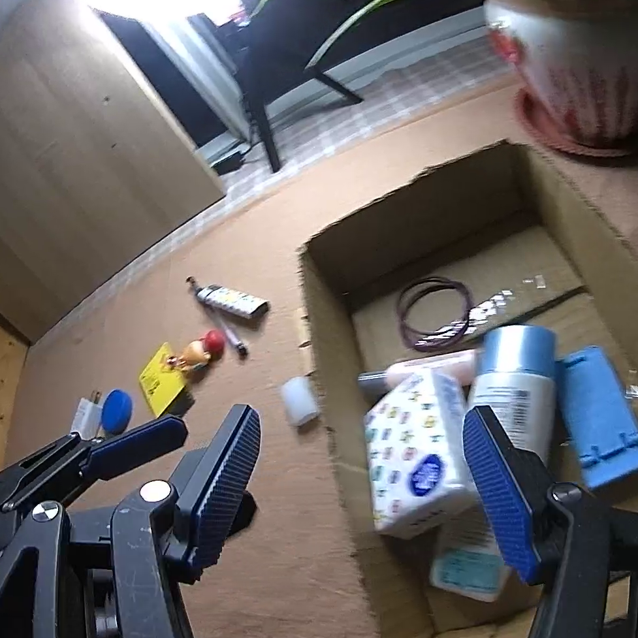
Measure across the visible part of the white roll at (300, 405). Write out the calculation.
Actual size: about 3.4 cm
Edge pixels: (294, 377), (305, 424)
Size in pixels = sqrt((305 - 294)^2 + (424 - 377)^2) = 48 px
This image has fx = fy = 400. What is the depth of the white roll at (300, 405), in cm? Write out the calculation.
Depth = focal length * actual size / size in pixels = 400 * 3.4 / 48 = 28.3 cm
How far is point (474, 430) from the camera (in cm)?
10.9
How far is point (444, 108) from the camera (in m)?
0.391
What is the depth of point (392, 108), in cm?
43.8
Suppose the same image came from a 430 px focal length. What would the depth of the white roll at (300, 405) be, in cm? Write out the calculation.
Depth = focal length * actual size / size in pixels = 430 * 3.4 / 48 = 30.5 cm
